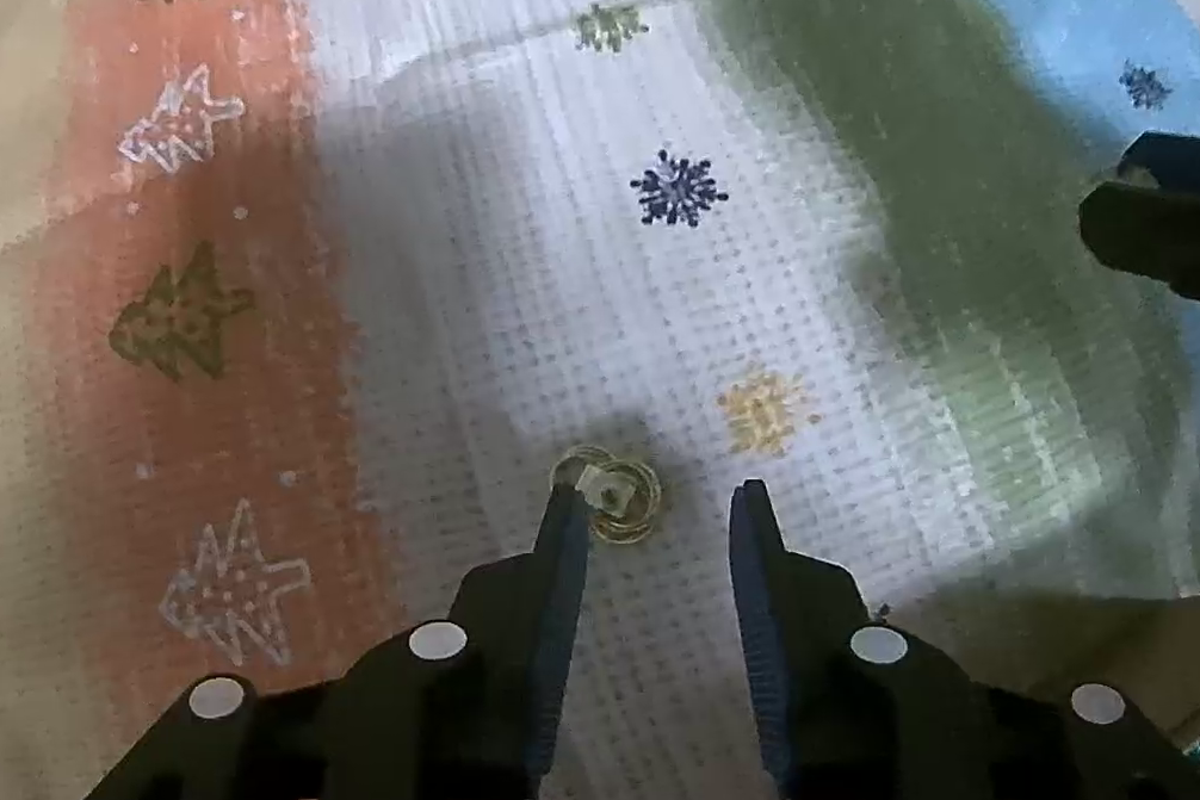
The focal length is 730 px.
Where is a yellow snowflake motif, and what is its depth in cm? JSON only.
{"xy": [761, 410], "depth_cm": 16.8}
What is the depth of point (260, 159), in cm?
17.6
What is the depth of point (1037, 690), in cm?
15.2
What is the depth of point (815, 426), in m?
0.168
